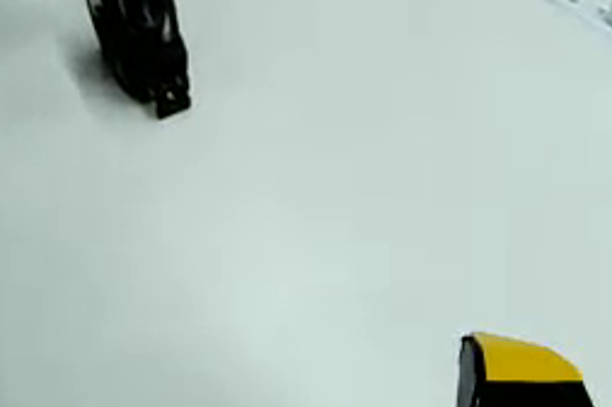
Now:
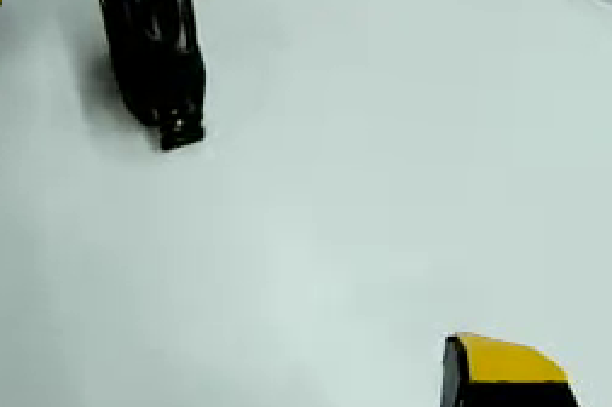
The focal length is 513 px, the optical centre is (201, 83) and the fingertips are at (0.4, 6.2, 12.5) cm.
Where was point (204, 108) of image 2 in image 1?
[189, 82]
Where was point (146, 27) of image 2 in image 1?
[138, 15]
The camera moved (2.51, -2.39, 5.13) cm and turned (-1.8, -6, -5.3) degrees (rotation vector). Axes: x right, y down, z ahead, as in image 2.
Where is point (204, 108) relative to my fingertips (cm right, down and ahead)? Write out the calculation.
In image 1: (189, 82)
Lens distortion: small
Corrected for the turn = (189, 82) rotated by (1.8, 6, 5.3) degrees = (244, 67)
Shift in y = 67 − 108 = -41 px
Pixels from centre = 67 − 83 = -16 px
Depth = (focal length × move down − pixels from centre × move ahead) ÷ shift = (513 × (-2.39) − (-16) × 5.13) ÷ (-41) = (-1226.07 − (-82.08)) ÷ (-41) = -1143.99 ÷ (-41) = 27.9 cm
Right of the camera = (x − centre x) × depth ÷ focal length = (204 − 201) × 27.9 ÷ 513 = 0.2 cm
Down from the camera = (y − centre y) × depth ÷ focal length = (108 − 83) × 27.9 ÷ 513 = 1.4 cm
From the fingertips = (right, down, depth) − fingertips = (0.2, 1.4, 27.9) − (0.4, 6.2, 12.5) = (-0.2, -4.8, 15.4) cm
Between the fingers? no
